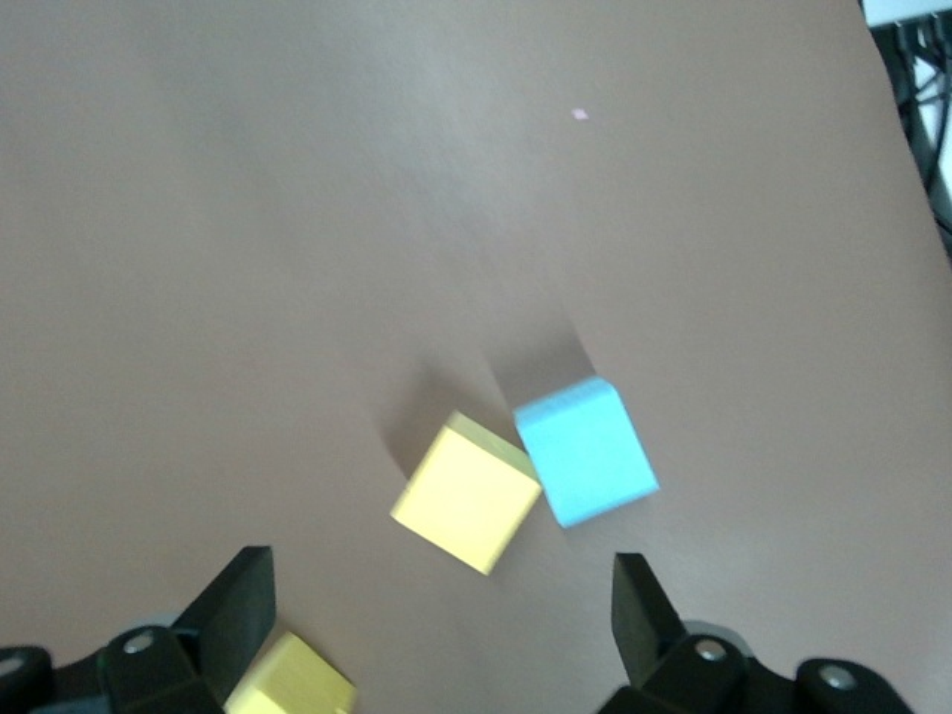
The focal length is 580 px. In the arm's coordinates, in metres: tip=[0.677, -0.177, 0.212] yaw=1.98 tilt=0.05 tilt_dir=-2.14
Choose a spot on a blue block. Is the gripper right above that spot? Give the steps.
Blue block: at (576, 432)
Going straight down, the gripper lands at: (470, 464)
Error right in the picture ≈ 0.058 m
Error up in the picture ≈ 0.016 m
Picture right, in the arm's axes = (cos(yaw), sin(yaw)) = (cos(1.98), sin(1.98)) = (-0.398, 0.917)
Picture up, in the arm's axes = (-sin(yaw), cos(yaw)) = (-0.917, -0.398)
Move = error right × picture right + error up × picture up = 0.058 × (-0.398, 0.917) + 0.016 × (-0.917, -0.398) = (-0.038, 0.047) m
Target = tip + move = (0.677, -0.177) + (-0.038, 0.047) = (0.639, -0.130) m
Length of the move = √((-0.038)² + 0.047²) = 0.060 m
Lined up (within 0.02 m)? 0.060 ≥ 0.02, so no
